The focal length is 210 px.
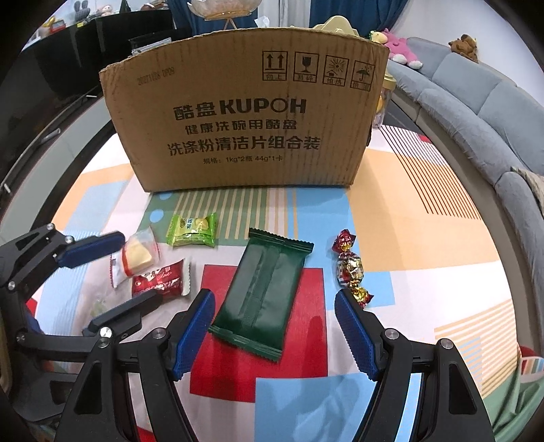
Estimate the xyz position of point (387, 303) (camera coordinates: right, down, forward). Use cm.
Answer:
(9.1, 5.7, 14.7)

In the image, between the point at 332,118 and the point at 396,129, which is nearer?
the point at 332,118

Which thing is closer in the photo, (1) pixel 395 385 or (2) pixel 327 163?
(1) pixel 395 385

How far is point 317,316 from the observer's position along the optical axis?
0.144 metres

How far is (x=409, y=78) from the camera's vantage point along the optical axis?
0.841 m

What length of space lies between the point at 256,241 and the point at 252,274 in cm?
2.9

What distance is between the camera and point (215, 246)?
177 mm

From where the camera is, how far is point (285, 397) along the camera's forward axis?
0.111 metres

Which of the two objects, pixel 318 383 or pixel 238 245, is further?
pixel 238 245

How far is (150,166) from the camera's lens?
174 mm

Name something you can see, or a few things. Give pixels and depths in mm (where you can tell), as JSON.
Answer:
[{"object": "grey sofa", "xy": [476, 102]}, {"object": "foil-wrapped candy", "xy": [350, 267], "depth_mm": 145}, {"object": "red packet", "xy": [159, 280], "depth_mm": 138}, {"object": "yellow snack", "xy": [137, 257], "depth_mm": 157}, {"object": "light green packet", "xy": [194, 229], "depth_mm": 170}, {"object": "brown cardboard box", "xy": [244, 112], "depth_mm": 140}]

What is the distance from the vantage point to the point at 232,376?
119 mm

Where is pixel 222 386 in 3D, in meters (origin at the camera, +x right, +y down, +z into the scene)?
(-0.037, 0.105, 0.114)

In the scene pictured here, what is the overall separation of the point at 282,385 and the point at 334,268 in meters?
0.099

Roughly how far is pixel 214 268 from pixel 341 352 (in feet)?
0.388

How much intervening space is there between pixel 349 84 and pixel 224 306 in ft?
0.611

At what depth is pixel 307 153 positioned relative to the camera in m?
0.176

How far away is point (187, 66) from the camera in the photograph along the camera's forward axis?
102mm
